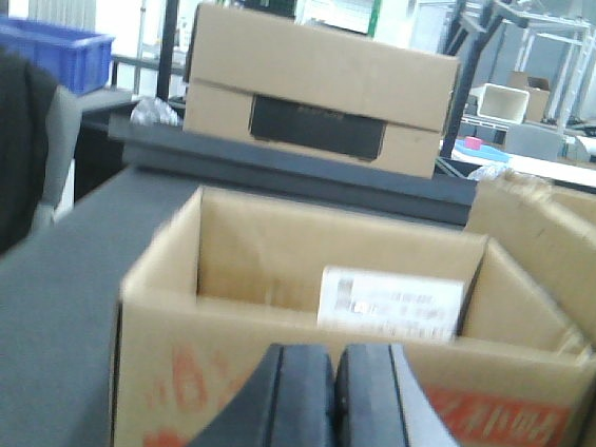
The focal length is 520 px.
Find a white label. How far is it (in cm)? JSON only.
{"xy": [390, 305], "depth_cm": 34.4}
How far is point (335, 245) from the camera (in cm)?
35.9
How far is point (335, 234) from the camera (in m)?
0.354
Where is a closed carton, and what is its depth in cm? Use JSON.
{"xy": [315, 95], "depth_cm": 94.1}
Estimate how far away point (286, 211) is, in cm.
34.4
